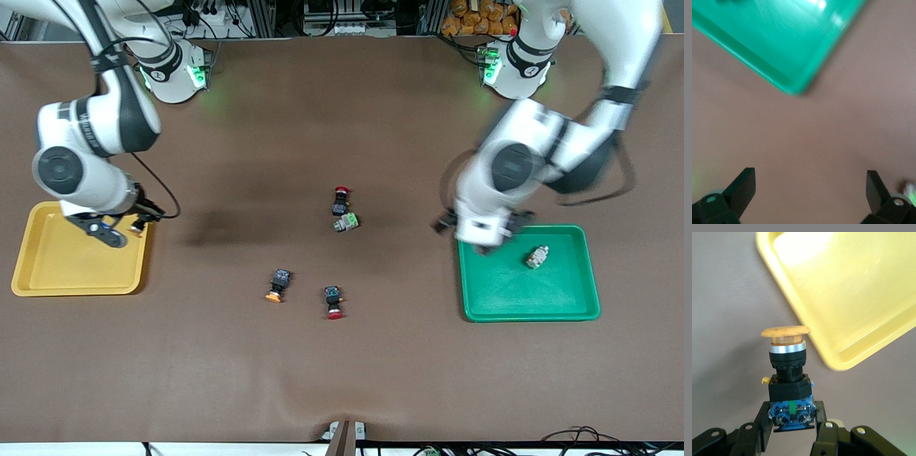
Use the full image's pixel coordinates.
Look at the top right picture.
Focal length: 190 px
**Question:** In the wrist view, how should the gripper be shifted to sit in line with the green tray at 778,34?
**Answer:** Left 2.6 in, up 6.9 in.

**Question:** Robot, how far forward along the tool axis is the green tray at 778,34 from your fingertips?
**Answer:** 6.7 in.

